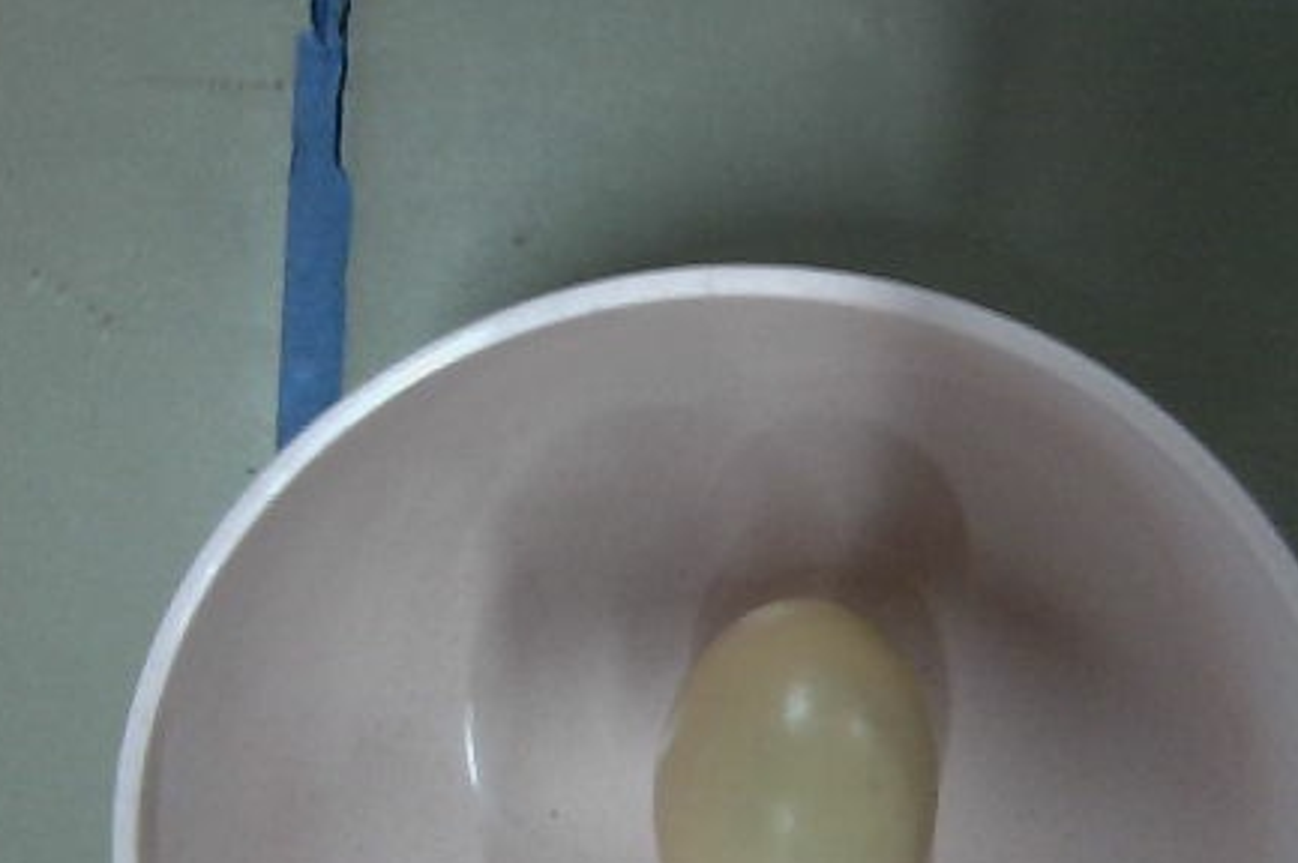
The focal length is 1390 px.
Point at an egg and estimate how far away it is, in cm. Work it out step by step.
Pixel: (798, 759)
Edges: (654, 792), (936, 792)
Apparent size = 936 - 654 = 282 px
Physical size ≈ 4.1 cm
Distance = focal length · physical size / apparent size = 1390 · 4.1 / 282 = 20.2 cm
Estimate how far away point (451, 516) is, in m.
0.194
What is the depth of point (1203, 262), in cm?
21.7
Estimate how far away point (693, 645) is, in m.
0.225
